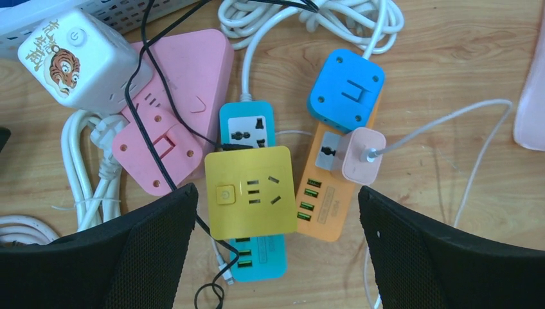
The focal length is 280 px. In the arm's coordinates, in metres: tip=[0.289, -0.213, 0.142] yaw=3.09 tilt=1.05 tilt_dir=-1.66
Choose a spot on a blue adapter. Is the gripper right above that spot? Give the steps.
Blue adapter: pixel (345, 93)
Spot straight below the gripper: (272, 194)
Offset right in the image ~ 0.062 m
Offset up in the image ~ 0.089 m
Image right, in the arm's axes = (cos(yaw), sin(yaw)) = (cos(3.09), sin(3.09)) = (-0.999, 0.052)
Image up, in the arm's axes = (-sin(yaw), cos(yaw)) = (-0.052, -0.999)
Move = offset right * image right + offset up * image up = 0.062 * (-0.999, 0.052) + 0.089 * (-0.052, -0.999) = (-0.067, -0.086) m
Target = tip + move = (0.289, -0.213) + (-0.067, -0.086) = (0.222, -0.299) m
Length of the move = sqrt((-0.067)**2 + (-0.086)**2) = 0.109 m
Lined up (within 0.02 m)? 0.109 >= 0.02, so no
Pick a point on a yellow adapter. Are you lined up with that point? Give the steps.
Yellow adapter: pixel (252, 208)
Spot straight below the gripper: (272, 194)
Offset right in the image ~ -0.013 m
Offset up in the image ~ -0.009 m
Image right, in the arm's axes = (cos(yaw), sin(yaw)) = (cos(3.09), sin(3.09)) = (-0.999, 0.052)
Image up, in the arm's axes = (-sin(yaw), cos(yaw)) = (-0.052, -0.999)
Move = offset right * image right + offset up * image up = -0.013 * (-0.999, 0.052) + (-0.009) * (-0.052, -0.999) = (0.013, 0.008) m
Target = tip + move = (0.289, -0.213) + (0.013, 0.008) = (0.302, -0.205) m
Length of the move = sqrt(0.013**2 + 0.008**2) = 0.015 m
Lined up (within 0.02 m)? 0.015 < 0.02, so yes
